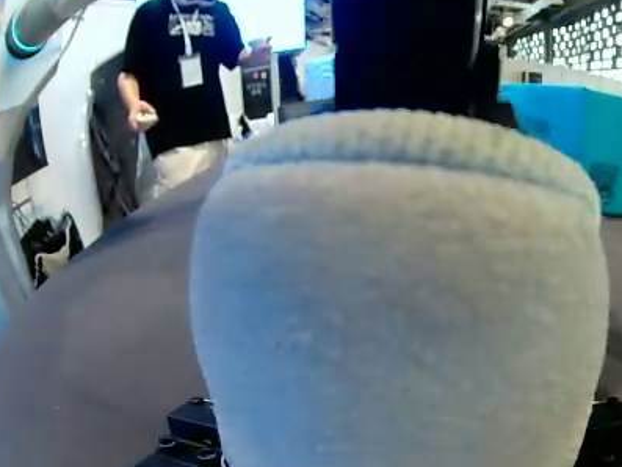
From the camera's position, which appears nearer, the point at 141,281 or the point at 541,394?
the point at 541,394

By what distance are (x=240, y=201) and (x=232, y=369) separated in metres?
0.025

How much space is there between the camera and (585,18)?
12.698 feet

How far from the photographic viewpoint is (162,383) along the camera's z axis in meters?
0.165

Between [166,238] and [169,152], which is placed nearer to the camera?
[166,238]

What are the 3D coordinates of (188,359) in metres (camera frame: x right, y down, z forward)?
(-0.078, 0.071, 0.180)

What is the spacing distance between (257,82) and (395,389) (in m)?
4.615

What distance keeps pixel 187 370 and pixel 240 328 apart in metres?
0.156

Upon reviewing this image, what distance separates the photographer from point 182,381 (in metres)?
0.164

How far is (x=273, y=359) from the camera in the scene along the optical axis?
0.140 feet

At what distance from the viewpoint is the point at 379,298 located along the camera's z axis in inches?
1.49

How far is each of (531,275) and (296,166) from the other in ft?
0.111

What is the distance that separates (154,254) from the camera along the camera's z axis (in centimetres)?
33.6

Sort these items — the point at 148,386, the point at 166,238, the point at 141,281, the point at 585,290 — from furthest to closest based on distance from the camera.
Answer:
the point at 166,238, the point at 141,281, the point at 148,386, the point at 585,290

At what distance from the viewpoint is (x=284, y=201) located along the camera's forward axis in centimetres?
4.2

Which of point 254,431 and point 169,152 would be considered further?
point 169,152

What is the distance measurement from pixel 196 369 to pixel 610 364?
22.8 centimetres

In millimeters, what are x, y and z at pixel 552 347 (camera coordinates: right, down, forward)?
(32, 15, 34)

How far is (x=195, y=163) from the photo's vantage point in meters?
1.089

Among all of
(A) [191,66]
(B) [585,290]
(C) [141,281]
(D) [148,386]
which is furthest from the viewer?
(A) [191,66]

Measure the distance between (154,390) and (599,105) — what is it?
1.412ft

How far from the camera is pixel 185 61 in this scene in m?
0.966

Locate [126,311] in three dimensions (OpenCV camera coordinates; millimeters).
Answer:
(-160, 58, 242)
